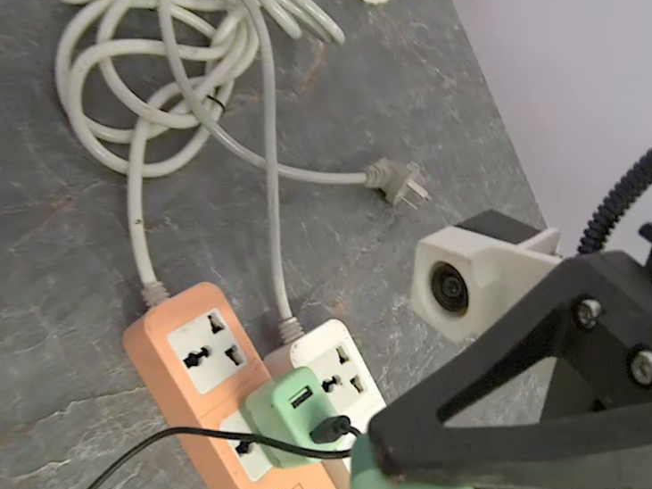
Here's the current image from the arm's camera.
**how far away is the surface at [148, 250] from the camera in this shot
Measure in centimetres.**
33.7

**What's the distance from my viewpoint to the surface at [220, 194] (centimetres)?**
39.5

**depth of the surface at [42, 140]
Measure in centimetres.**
34.0

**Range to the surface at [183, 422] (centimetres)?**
30.6

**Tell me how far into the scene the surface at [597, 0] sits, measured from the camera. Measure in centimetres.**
61.3

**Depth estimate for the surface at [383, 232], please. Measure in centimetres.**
47.2

